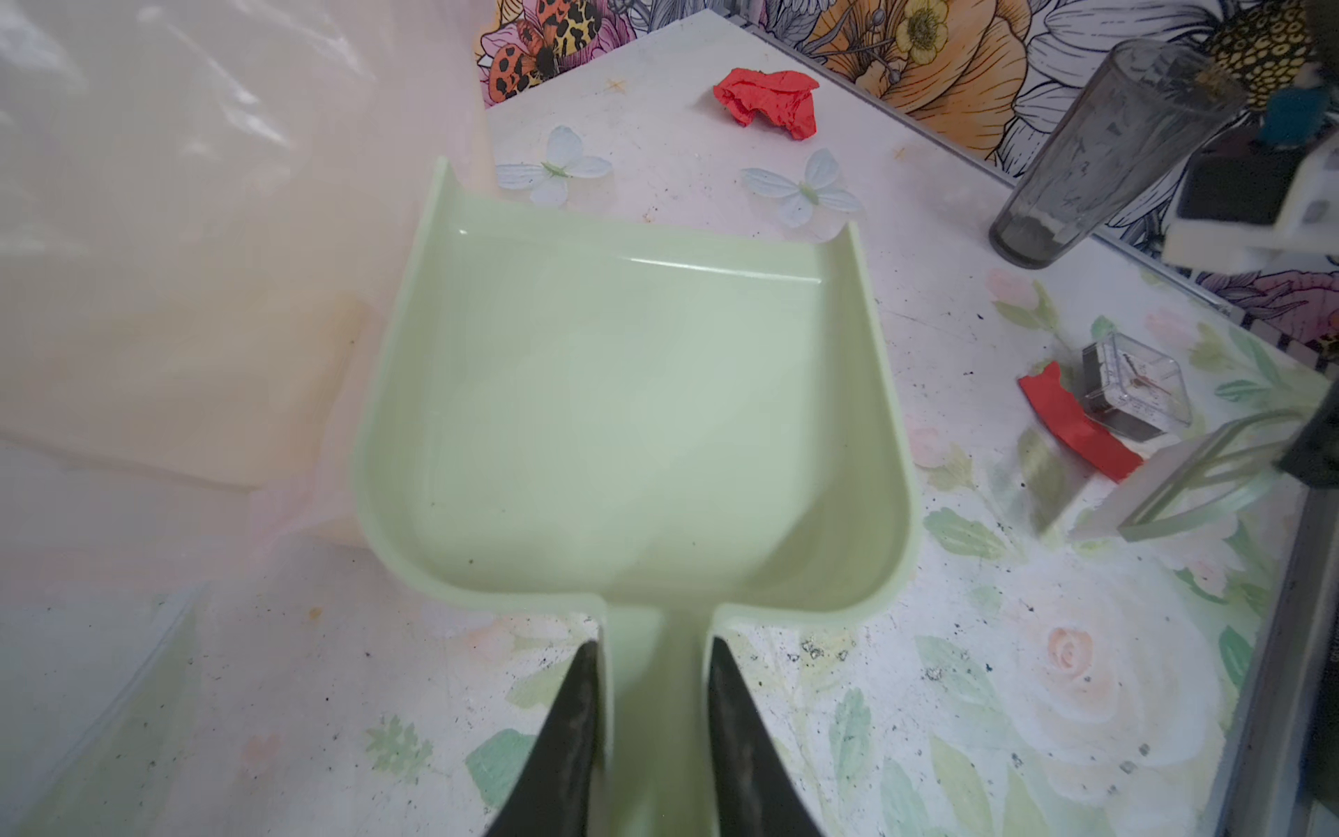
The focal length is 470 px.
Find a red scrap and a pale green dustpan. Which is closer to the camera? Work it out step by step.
Red scrap: pixel (774, 94), depth ≈ 47.8 cm
Pale green dustpan: pixel (634, 440), depth ≈ 13.3 cm
Depths: 13.3 < 47.8
Closer: pale green dustpan
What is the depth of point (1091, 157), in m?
0.34
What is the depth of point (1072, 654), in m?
0.28
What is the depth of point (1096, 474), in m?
0.33
